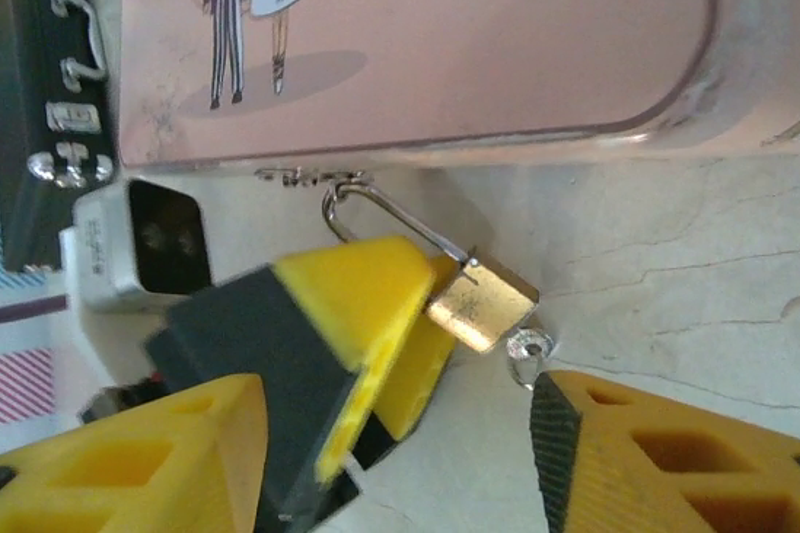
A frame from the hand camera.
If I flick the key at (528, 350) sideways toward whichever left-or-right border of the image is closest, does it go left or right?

Right.

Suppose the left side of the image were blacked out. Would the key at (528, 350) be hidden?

No.

